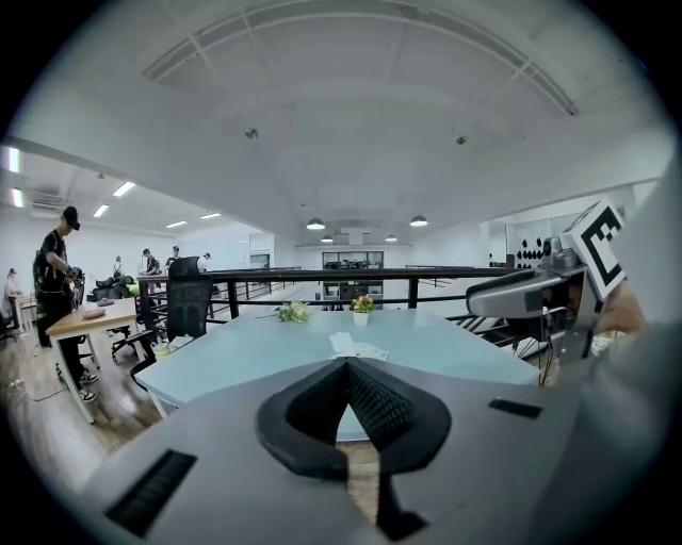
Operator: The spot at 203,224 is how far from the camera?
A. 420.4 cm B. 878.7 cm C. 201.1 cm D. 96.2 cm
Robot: A.
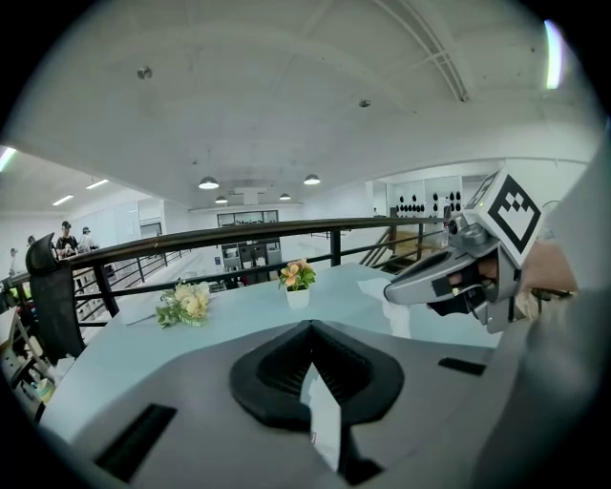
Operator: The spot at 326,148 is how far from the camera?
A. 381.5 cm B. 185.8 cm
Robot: A.
